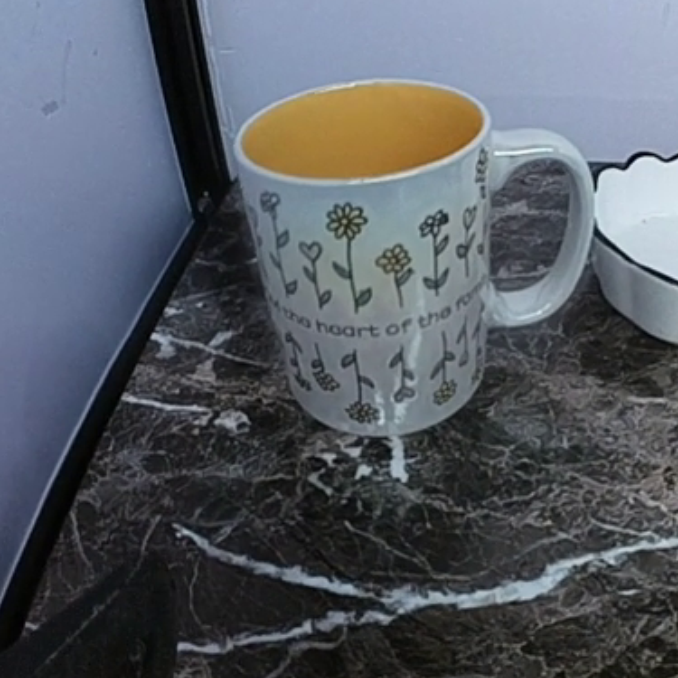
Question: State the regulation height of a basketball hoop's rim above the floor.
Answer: A regulation basketball rim is 10 feet, or about 3.05 metres, above the floor.

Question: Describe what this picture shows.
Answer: A white mug with a flower design and a yellow-orange inside stands on a dark marbled surface, with part of a white, dark-rimmed dish to its right.

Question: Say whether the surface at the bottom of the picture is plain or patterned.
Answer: patterned, with pale veins

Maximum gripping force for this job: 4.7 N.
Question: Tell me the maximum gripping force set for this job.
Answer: 4.7 N

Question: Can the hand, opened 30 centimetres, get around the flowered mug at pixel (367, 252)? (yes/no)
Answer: yes

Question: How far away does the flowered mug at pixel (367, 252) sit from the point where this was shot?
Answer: 18.5 centimetres

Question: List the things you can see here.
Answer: mug, white dish with dark rim, marbled surface, pale panels

